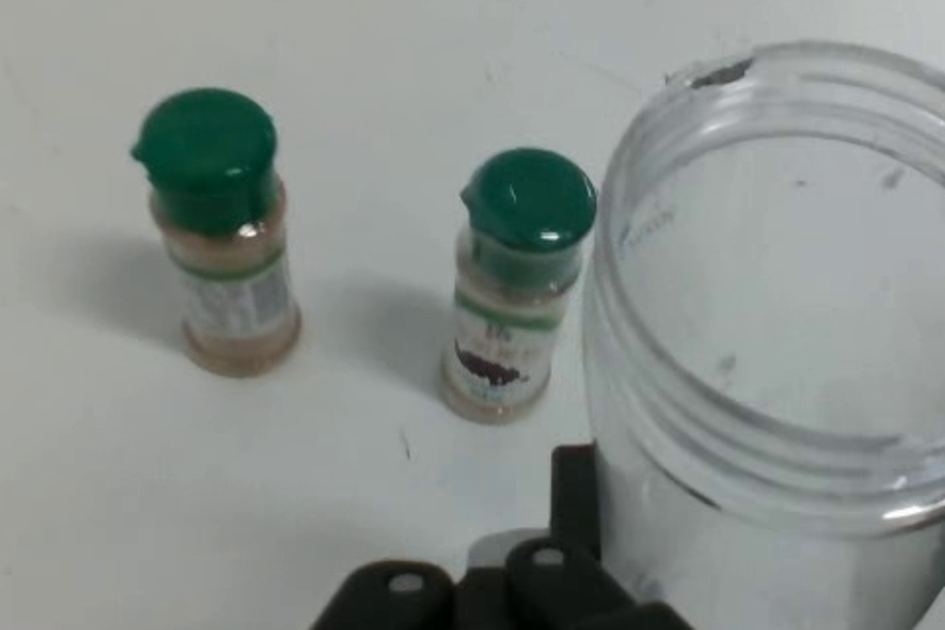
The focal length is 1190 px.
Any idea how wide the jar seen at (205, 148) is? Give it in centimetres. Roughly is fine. around 3 centimetres
